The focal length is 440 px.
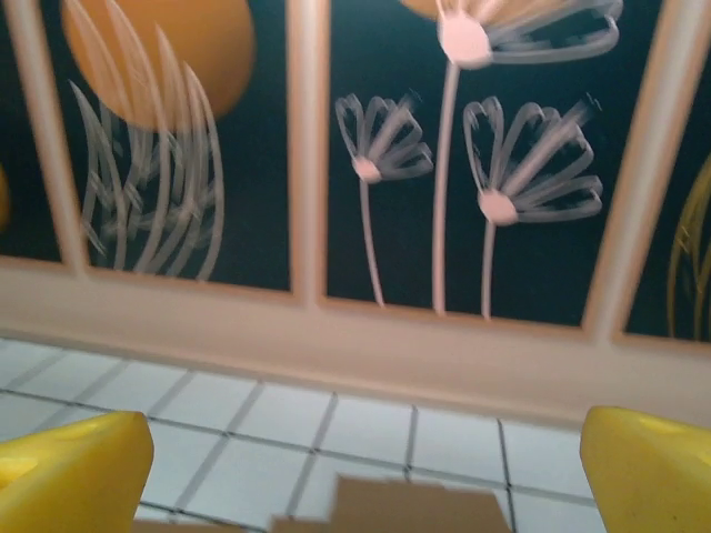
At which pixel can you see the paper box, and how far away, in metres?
(422, 510), 0.403 metres

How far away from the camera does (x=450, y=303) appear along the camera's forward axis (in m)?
0.53

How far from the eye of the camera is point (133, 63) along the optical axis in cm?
50.4

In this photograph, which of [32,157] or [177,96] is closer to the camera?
[177,96]

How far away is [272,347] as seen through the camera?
1.966 feet

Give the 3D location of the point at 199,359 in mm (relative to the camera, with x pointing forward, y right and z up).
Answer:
(617, -220, -124)

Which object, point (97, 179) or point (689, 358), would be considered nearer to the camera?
point (689, 358)

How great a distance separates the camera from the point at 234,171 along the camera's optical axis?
1.720 feet

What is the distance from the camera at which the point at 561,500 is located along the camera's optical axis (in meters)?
0.42

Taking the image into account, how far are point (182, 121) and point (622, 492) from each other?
0.55m

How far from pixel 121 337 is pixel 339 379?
336 mm

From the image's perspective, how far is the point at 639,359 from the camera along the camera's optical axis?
0.50m

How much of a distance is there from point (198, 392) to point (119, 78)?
15.37 inches

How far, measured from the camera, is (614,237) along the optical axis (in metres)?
0.46

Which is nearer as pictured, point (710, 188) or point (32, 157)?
point (710, 188)

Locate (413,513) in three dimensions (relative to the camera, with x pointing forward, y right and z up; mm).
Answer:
(399, 54, -222)

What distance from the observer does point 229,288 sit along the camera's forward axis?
22.95 inches

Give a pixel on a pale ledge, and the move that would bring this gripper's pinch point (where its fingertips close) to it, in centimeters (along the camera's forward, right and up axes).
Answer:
(356,345), offset (47.8, -0.1, -6.3)

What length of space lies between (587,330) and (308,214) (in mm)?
350
